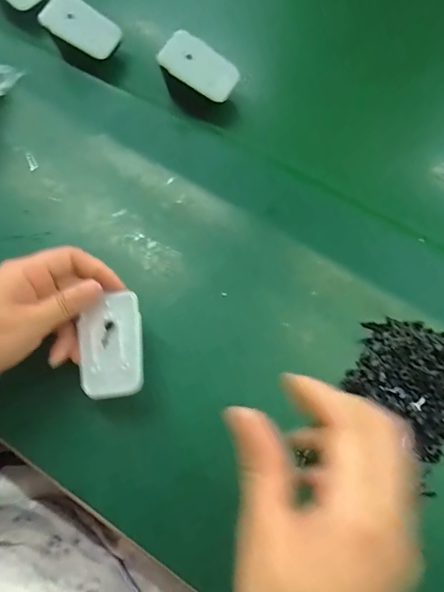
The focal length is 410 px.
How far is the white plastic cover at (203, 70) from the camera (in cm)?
34.8
